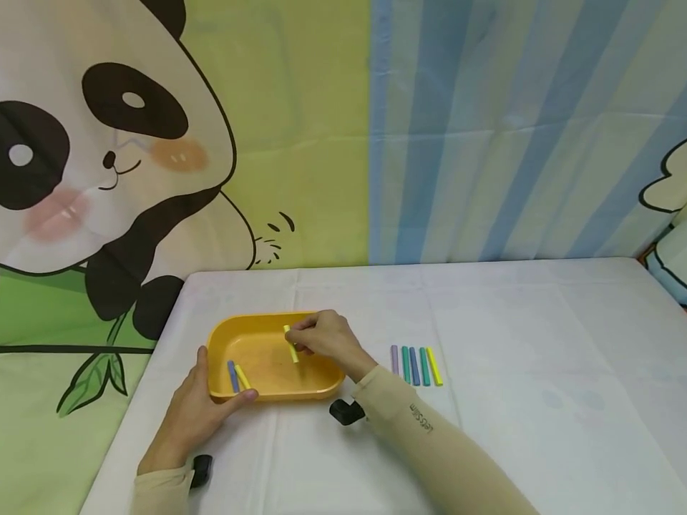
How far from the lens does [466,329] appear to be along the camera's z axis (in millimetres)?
646

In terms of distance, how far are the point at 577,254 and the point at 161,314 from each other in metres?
0.917

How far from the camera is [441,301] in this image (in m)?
0.710

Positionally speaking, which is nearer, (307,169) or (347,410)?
(347,410)

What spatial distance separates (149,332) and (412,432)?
1.712 feet

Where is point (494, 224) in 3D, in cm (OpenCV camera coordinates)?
(30.3, -7.5, 69.6)

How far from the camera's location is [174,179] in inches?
23.21

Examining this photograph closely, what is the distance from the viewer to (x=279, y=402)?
1.801 feet

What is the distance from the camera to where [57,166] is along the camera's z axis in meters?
0.444

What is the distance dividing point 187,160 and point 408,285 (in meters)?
0.520

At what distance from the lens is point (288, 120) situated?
0.513m

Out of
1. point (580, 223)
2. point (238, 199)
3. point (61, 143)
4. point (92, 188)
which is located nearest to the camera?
point (61, 143)

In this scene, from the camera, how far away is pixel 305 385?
582mm

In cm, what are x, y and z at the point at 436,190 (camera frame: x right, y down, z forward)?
(16.6, -13.3, 61.5)

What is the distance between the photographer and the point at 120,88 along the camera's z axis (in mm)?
478

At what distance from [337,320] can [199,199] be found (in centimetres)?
38.0

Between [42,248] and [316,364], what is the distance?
0.463 metres

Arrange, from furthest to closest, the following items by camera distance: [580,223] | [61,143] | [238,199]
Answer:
[580,223] → [238,199] → [61,143]

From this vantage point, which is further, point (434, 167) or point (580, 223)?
point (580, 223)

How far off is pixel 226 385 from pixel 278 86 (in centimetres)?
54.0

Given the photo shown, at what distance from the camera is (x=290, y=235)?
27.91 inches

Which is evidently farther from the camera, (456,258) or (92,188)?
(456,258)

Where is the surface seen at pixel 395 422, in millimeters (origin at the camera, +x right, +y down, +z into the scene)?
(62, 218, 404)
